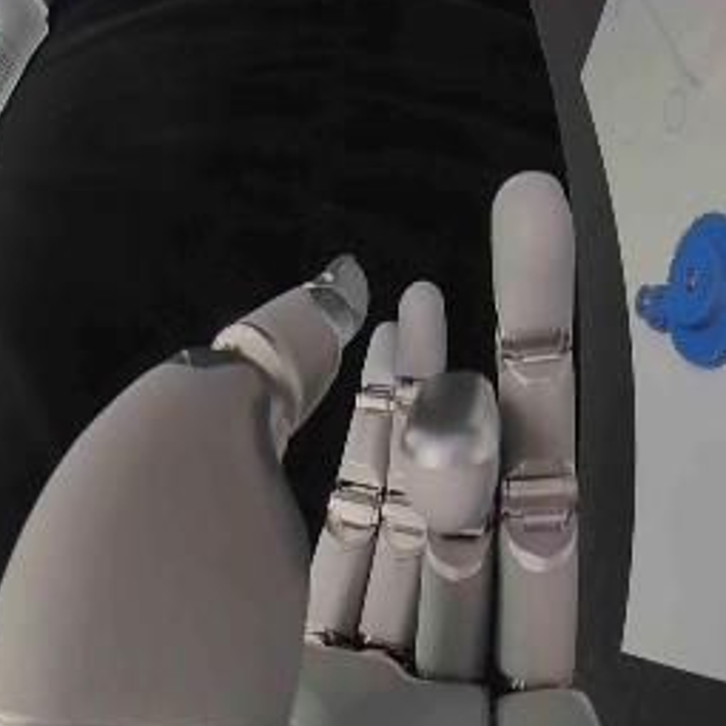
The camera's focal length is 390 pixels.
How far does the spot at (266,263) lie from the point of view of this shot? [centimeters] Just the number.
66.5
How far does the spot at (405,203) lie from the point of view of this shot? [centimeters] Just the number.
68.9
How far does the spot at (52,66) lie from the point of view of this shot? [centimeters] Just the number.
95.5
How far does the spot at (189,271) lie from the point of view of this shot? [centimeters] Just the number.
66.7
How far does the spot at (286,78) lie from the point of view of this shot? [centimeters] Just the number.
80.0
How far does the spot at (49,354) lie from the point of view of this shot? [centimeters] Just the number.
63.2
